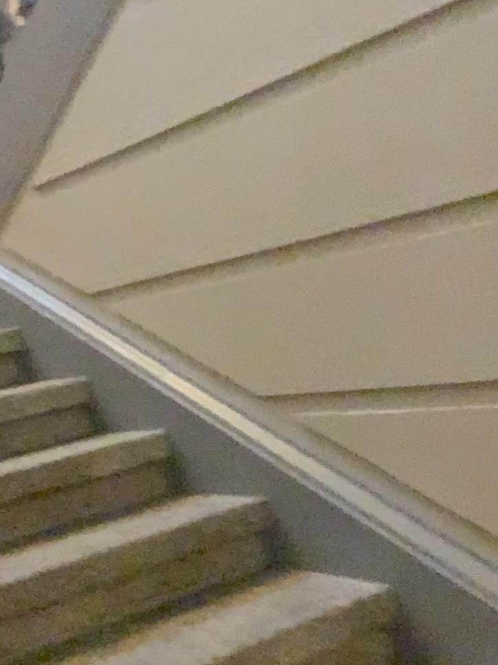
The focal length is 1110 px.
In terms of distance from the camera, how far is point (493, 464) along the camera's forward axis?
1.88m

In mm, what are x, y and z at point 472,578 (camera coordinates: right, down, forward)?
(385, 423, 1896)

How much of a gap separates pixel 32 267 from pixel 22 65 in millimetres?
544

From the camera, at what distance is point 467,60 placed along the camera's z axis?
179 cm

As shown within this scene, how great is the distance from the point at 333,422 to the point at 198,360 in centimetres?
46

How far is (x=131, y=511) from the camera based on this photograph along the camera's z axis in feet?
7.86

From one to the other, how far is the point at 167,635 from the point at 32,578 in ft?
0.87

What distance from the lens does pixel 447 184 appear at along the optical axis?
187cm

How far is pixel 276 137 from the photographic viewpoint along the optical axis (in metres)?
2.19

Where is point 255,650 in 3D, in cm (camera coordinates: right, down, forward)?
(1, 53, 181)

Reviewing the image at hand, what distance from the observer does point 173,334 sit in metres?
2.59

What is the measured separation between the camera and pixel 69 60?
9.14 ft

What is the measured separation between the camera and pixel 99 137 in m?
2.72

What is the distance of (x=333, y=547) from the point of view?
2.17 m

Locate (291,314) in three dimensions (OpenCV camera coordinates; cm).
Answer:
(9, -4, 224)
